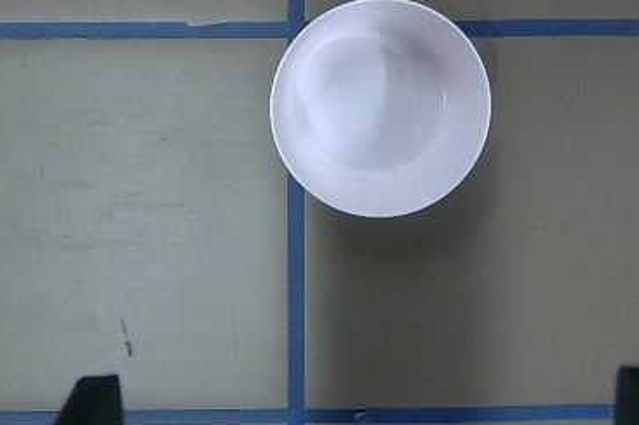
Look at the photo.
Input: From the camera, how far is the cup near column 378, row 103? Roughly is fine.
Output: 47 cm, roughly.
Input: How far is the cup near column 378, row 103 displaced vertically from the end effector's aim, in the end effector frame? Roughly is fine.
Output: Roughly 2 cm up.
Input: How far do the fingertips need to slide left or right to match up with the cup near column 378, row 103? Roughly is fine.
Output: 3 cm to the right or so.
